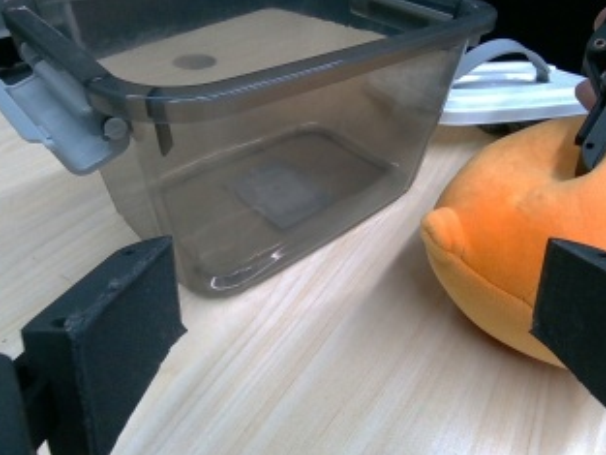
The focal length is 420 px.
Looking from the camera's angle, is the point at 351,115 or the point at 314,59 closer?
the point at 314,59

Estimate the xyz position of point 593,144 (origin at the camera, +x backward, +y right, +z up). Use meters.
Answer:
(-0.178, 0.127, 0.036)

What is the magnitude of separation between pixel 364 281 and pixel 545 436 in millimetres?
117

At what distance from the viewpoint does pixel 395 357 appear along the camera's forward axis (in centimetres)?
21.4

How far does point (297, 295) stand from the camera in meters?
0.24

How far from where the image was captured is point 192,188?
7.10 inches

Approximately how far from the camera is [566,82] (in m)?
0.41

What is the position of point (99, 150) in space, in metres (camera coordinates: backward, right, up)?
(-0.166, -0.079, 0.030)

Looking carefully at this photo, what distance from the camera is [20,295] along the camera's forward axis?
237 millimetres

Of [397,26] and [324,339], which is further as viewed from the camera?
[397,26]

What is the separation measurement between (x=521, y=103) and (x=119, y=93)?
0.34 meters

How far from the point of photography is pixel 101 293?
0.219ft

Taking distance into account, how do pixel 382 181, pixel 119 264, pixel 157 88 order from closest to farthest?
pixel 119 264 < pixel 157 88 < pixel 382 181

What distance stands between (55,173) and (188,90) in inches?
9.10

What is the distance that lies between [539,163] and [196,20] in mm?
228

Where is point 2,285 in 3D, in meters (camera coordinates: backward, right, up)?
(-0.242, -0.169, -0.033)

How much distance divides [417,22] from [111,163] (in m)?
0.22

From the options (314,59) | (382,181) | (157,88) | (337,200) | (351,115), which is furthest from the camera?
(382,181)

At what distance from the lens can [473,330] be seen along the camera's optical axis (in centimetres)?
22.8

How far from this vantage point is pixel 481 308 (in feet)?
0.62

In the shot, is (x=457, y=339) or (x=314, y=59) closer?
(x=314, y=59)

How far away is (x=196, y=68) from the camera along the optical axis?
0.30 m

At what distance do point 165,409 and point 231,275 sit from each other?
0.07m
